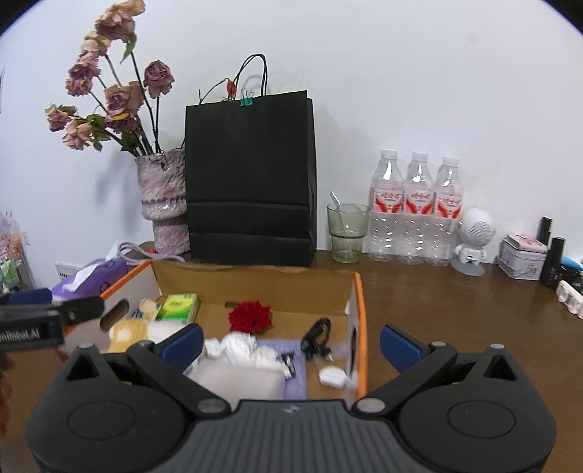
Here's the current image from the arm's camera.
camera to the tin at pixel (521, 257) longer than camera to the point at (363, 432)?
yes
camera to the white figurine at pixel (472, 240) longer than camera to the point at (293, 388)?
yes
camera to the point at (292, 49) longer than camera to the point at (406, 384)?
yes
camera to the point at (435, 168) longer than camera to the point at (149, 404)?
yes
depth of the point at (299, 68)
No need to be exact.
around 45 cm
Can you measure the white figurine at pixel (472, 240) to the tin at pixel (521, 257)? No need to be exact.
around 14 cm
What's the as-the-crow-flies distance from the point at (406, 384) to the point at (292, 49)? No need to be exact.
around 61 cm
